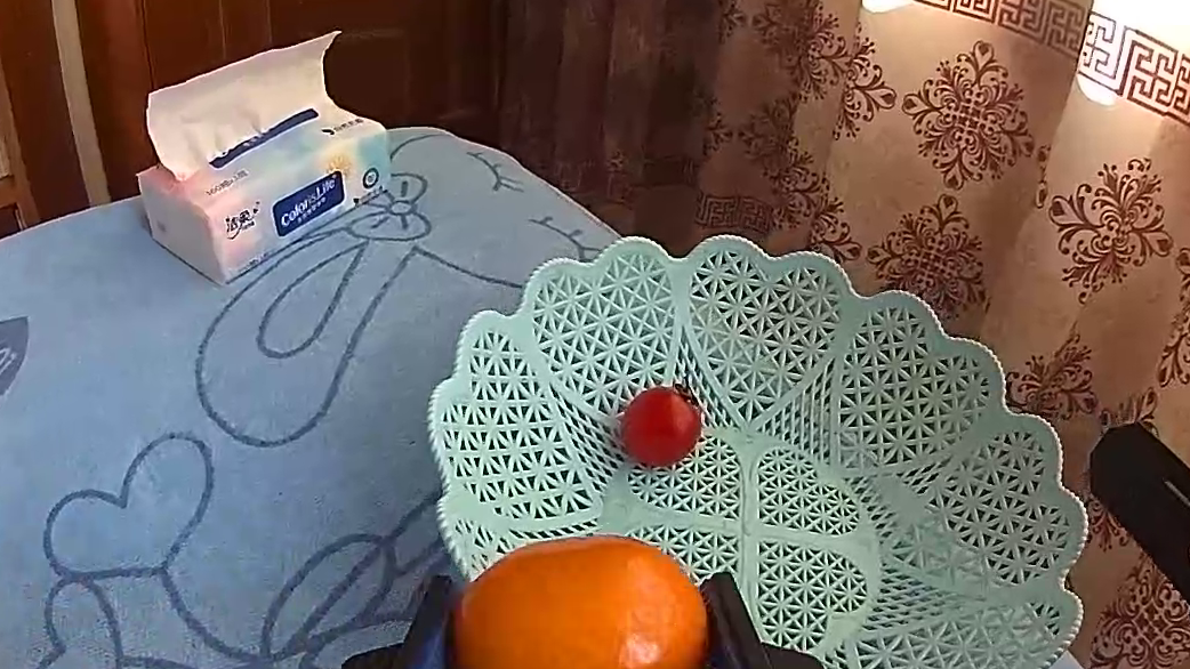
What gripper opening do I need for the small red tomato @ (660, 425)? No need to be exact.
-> 3 centimetres
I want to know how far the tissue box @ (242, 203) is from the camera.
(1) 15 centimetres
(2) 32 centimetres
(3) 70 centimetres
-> 2
